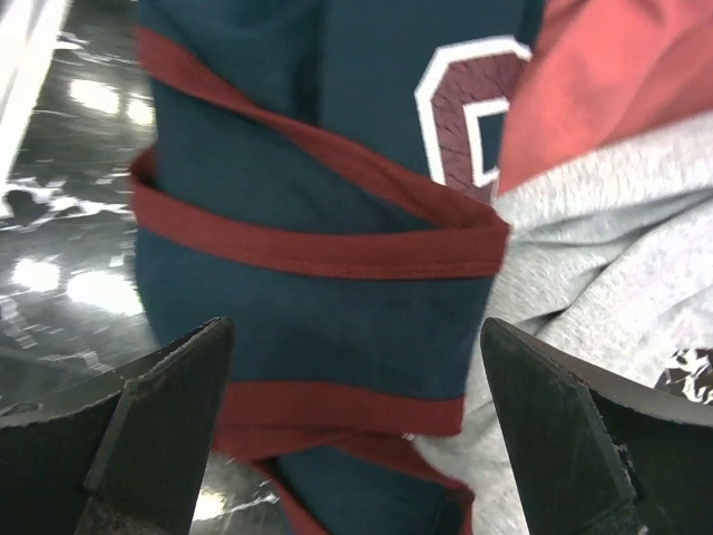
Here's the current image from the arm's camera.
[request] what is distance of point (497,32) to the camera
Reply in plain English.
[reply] 16.8 cm, roughly.
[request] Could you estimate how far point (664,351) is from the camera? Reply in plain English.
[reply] I'd estimate 27.8 cm.
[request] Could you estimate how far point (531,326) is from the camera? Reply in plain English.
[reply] Its depth is about 22.1 cm.
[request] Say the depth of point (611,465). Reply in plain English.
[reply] 7.4 cm, roughly.
